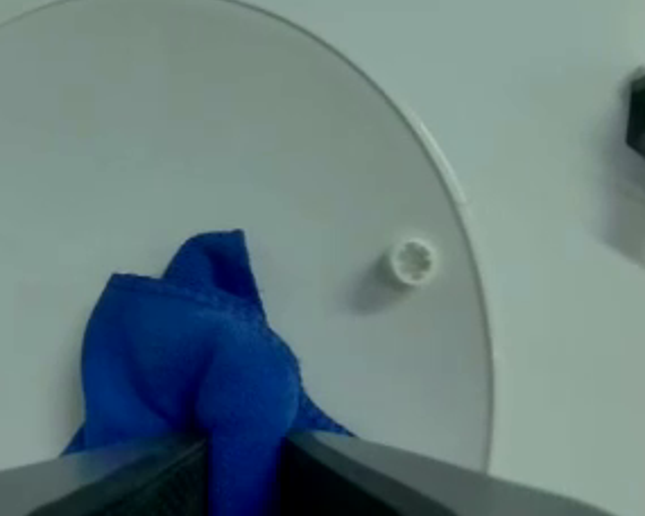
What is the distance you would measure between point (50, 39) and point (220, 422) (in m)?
0.18

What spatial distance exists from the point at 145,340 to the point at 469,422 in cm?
11.3

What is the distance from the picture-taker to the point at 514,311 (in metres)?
0.12

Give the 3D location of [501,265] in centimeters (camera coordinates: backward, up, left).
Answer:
(-12.1, -0.3, -6.4)

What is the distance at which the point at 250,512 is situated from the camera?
0.297ft

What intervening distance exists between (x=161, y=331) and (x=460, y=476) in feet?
0.31

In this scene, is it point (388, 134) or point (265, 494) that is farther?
point (388, 134)

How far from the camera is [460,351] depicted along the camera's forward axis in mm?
111

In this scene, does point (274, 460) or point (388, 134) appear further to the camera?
point (388, 134)

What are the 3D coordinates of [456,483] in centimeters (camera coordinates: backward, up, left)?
(-6.9, -5.0, -3.2)

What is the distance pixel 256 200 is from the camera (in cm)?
11.7

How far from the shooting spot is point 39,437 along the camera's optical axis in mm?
101

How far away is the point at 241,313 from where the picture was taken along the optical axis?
0.11m

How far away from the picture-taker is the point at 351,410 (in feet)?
0.35

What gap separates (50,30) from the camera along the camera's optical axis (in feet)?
0.37

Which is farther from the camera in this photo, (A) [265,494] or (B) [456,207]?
(B) [456,207]

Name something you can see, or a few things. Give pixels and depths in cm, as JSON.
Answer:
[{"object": "small round white bumper", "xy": [413, 263], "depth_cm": 11.2}]

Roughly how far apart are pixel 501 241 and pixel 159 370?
128 mm
